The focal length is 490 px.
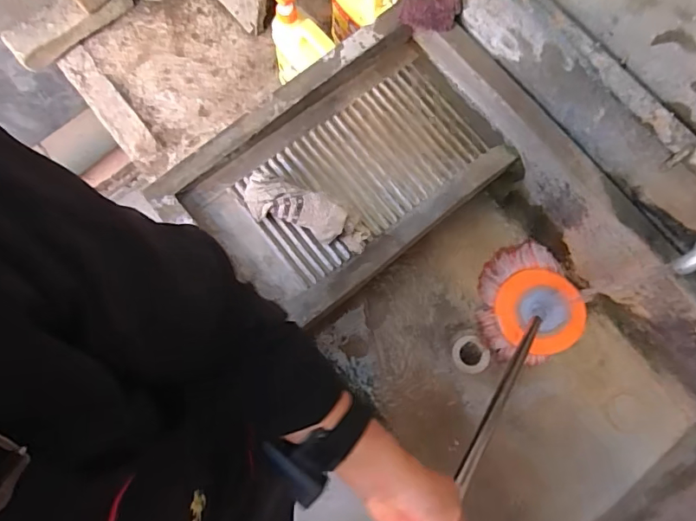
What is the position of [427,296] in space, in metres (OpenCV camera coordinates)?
(0.141, 0.064, 0.868)

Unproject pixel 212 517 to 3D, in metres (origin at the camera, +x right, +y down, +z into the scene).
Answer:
(-0.107, 0.204, 0.384)

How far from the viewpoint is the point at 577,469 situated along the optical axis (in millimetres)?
832

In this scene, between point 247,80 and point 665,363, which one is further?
point 247,80

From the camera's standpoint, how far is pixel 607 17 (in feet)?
1.715

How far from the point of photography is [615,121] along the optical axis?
0.618 meters

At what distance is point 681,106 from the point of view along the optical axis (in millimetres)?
522

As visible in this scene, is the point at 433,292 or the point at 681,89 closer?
the point at 681,89

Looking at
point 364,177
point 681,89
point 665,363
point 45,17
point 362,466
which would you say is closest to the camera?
point 362,466

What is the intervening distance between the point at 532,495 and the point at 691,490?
22.8 cm

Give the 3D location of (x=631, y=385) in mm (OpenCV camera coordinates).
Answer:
(493, 217, 849)

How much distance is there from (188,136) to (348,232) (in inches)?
18.84

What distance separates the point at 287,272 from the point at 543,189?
0.415m

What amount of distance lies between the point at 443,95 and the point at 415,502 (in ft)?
1.929

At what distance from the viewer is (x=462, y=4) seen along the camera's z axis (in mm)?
692

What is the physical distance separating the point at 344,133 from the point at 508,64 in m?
0.256

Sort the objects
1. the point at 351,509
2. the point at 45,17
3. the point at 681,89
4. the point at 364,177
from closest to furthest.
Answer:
the point at 681,89 → the point at 364,177 → the point at 45,17 → the point at 351,509

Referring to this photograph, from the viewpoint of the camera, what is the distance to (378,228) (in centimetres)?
69.5

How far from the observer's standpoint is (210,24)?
98.9 centimetres

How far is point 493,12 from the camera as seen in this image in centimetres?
65.9

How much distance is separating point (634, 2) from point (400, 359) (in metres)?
0.594

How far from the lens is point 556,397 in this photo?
0.848m

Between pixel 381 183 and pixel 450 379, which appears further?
pixel 450 379
